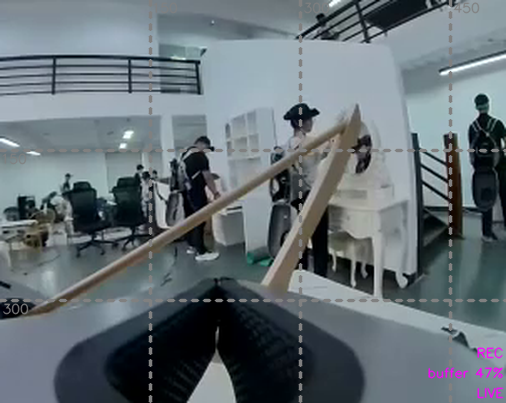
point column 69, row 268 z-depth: 2.7 m
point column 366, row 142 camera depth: 2.1 m
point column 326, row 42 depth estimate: 2.2 m
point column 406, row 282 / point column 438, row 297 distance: 0.3 m
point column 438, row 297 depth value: 1.8 m
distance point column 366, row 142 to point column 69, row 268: 3.6 m
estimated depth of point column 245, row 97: 3.3 m
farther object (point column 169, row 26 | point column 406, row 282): Point column 169, row 26
